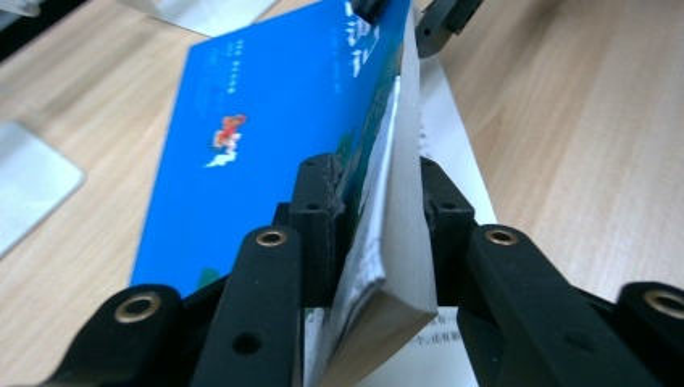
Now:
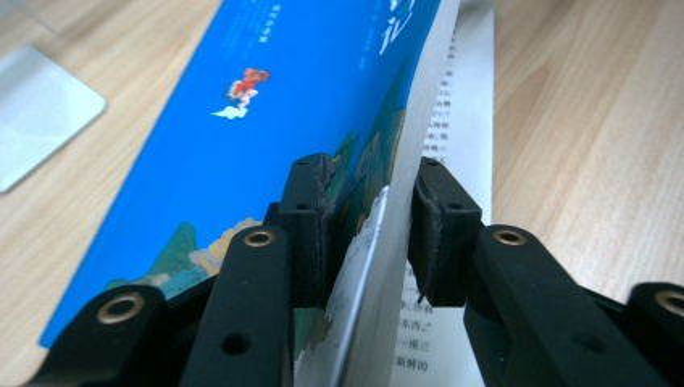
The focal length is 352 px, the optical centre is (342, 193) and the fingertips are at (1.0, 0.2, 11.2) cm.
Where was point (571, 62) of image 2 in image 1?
[523, 110]
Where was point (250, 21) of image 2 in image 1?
[216, 78]
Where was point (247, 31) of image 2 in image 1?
[215, 86]
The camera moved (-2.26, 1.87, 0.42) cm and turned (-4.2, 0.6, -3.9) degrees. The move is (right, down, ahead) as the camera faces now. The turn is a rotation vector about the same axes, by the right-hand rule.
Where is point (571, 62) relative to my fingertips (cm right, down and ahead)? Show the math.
Match in image 1: (523, 110)
Lens distortion: small
Corrected for the turn = (523, 110) rotated by (4.2, -0.6, 3.9) degrees = (528, 95)
Disparity in x = 528 - 571 = -43 px
Pixels from centre = 528 - 342 = 186 px
Depth = (focal length * move right - pixels from centre * move ahead) / disparity = (352 * (-2.26) - 186 * 0.42) / (-43) = (-795.52 - 78.12) / (-43) = -873.64 / (-43) = 20.3 cm
Right of the camera ~ 13.4 cm
Down from the camera ~ -7.7 cm
From the fingertips = (right, down, depth) - fingertips = (13.4, -7.7, 20.3) - (1.0, 0.2, 11.2) = (12.4, -7.9, 9.1) cm
Would the fingertips close on that exact spot? no
